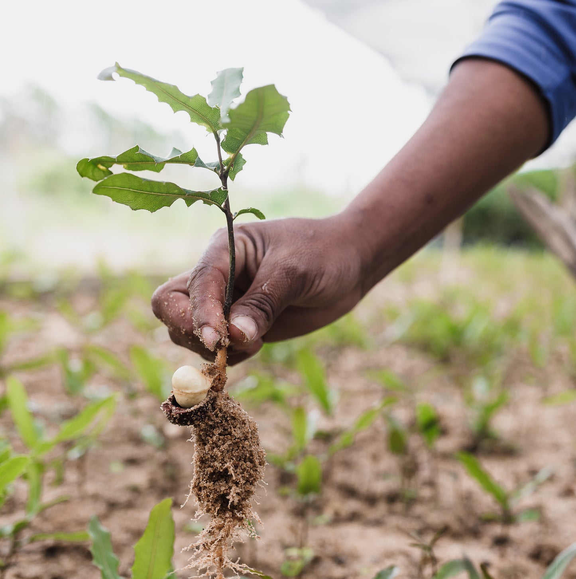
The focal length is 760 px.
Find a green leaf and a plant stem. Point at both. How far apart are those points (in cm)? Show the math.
Green leaf: at (152, 193), depth ≈ 39.7 cm
Plant stem: at (231, 243), depth ≈ 40.8 cm
Gap across the image ≈ 4.8 cm
Depth gap = 40.8 - 39.7 = 1.1 cm
Straight-line distance = √(gap across the image² + depth gap²) = √(4.8² + 1.1²) = 4.9 cm
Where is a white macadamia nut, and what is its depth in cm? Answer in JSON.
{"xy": [190, 386], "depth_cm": 40.7}
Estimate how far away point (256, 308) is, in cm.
45.2
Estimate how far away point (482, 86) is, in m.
0.557
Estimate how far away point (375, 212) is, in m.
0.554
